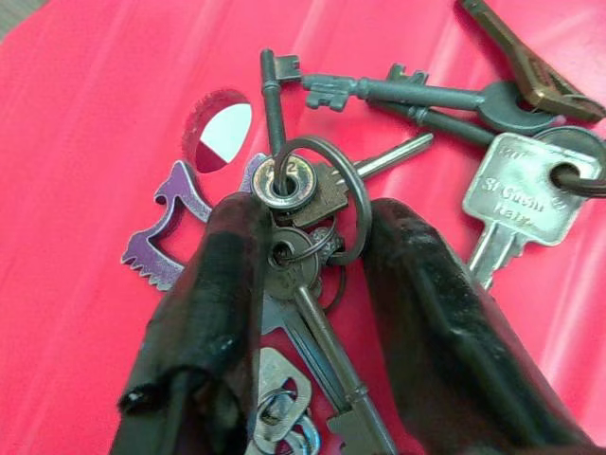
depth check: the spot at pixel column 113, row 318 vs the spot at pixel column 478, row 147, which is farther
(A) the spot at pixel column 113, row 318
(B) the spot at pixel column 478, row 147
A

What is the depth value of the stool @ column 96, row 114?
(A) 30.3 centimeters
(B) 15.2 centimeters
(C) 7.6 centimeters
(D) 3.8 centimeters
B

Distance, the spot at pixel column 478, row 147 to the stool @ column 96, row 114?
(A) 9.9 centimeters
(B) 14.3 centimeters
B

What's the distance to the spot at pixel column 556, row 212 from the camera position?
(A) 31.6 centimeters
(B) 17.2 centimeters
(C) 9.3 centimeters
C

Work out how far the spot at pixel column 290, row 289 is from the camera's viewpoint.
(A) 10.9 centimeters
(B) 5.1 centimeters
A

